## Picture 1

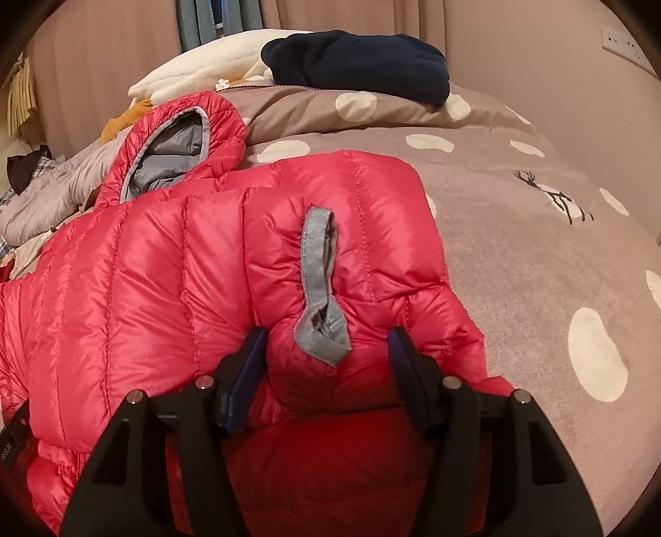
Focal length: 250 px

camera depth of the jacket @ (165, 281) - 9.8 centimetres
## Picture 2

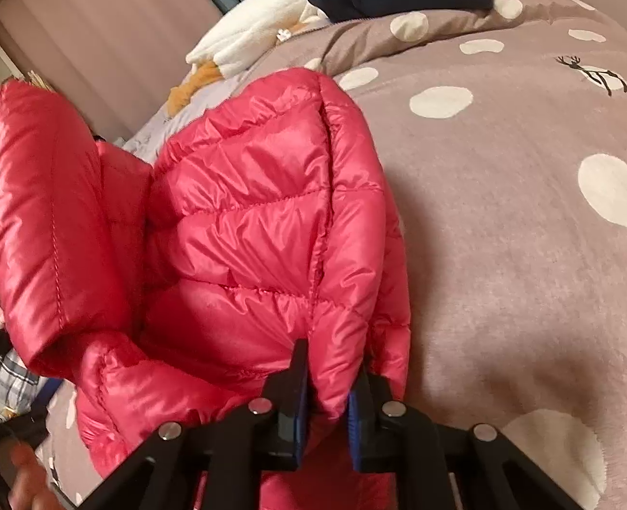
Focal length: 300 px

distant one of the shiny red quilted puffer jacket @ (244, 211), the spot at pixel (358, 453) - The shiny red quilted puffer jacket @ (244, 211)
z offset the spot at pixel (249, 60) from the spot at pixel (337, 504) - 48.8 centimetres
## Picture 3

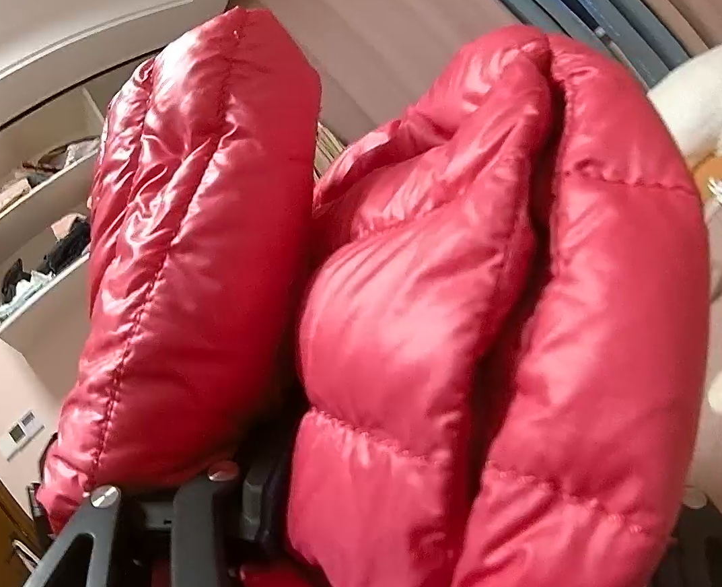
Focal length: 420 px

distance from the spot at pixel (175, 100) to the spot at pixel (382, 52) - 164.7 centimetres
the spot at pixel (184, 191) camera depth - 8.6 centimetres
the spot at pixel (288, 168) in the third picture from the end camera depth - 12.8 centimetres
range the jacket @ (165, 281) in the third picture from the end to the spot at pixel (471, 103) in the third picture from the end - 51.5 centimetres
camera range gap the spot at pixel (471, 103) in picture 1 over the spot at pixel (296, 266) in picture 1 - 23.7 centimetres
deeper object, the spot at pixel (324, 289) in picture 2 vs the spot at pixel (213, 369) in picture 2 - The spot at pixel (213, 369) in picture 2
